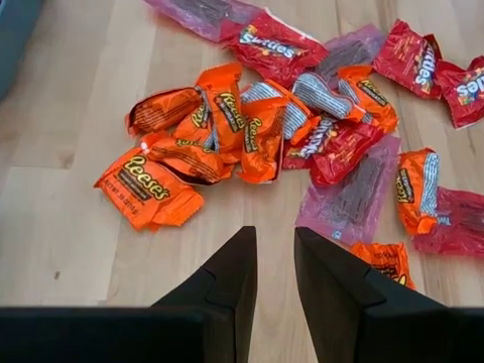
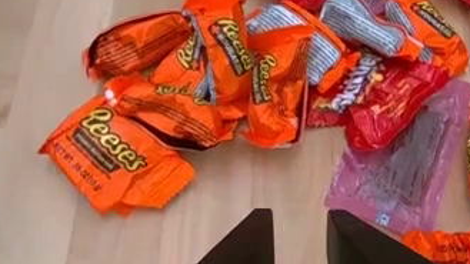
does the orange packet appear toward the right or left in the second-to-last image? Left
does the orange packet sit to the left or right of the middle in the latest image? Left
